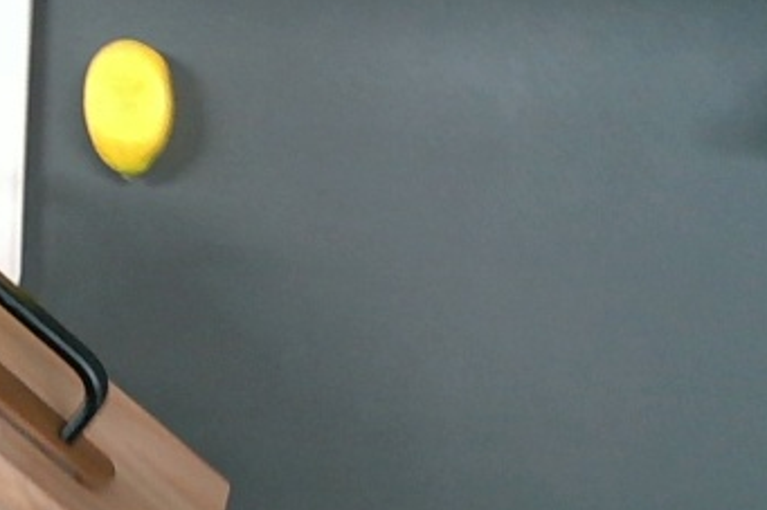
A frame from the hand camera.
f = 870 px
If an ultrasonic sensor beside the lens pinged both, which echo would return first: the handle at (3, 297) or the yellow lemon?
(a) the handle
(b) the yellow lemon
-> (a) the handle
Were both items moved onto the same ray from the camera without changing their distances, which would be the occluded one, the handle or the yellow lemon?
(a) the handle
(b) the yellow lemon
-> (b) the yellow lemon
